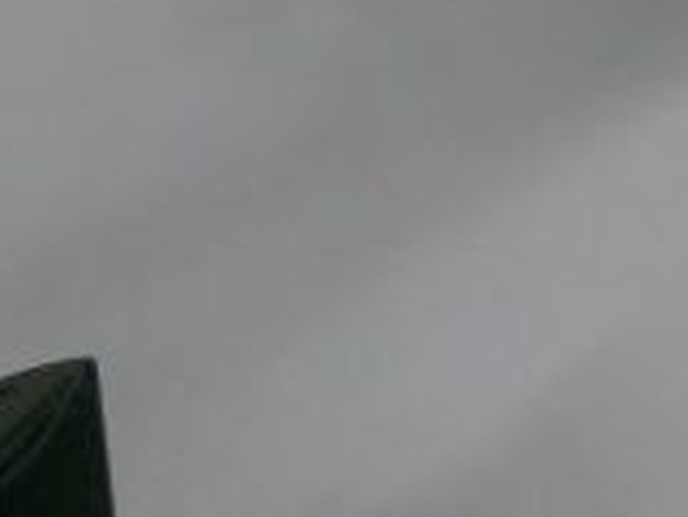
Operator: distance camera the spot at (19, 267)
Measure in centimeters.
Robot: Its depth is about 16.6 cm.
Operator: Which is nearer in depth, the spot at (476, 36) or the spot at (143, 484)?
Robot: The nearer one is the spot at (143, 484).
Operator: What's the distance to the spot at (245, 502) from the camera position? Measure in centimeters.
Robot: Somewhere near 14.1 cm.
